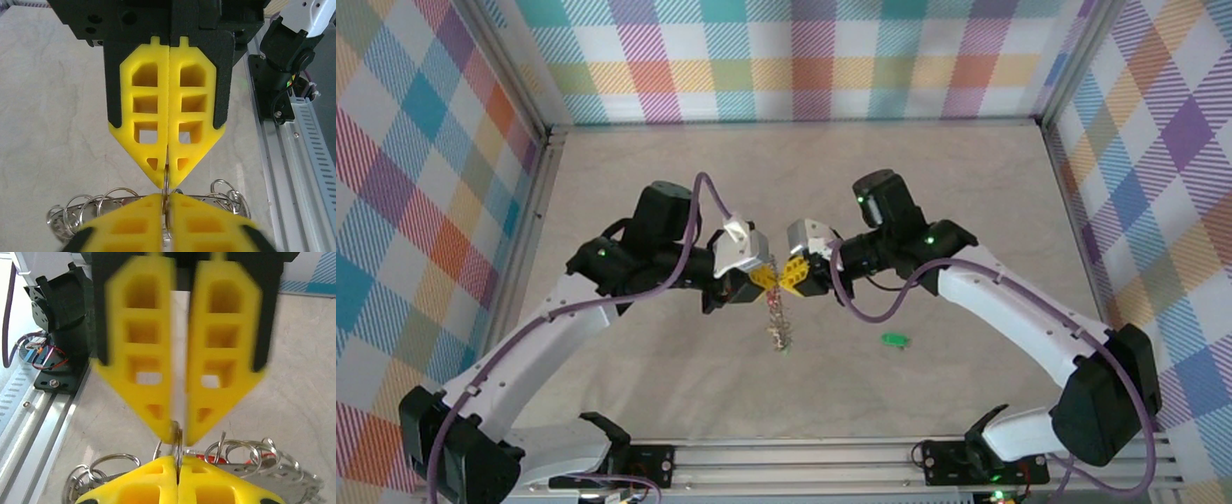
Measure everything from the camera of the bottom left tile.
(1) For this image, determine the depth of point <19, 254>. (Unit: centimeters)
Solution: 31 cm
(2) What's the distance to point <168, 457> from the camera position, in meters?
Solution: 0.09 m
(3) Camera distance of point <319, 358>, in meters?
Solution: 0.46 m
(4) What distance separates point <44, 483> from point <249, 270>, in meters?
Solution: 0.35 m
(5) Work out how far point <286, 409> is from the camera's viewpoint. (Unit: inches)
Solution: 15 in
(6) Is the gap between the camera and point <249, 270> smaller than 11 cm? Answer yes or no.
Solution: yes
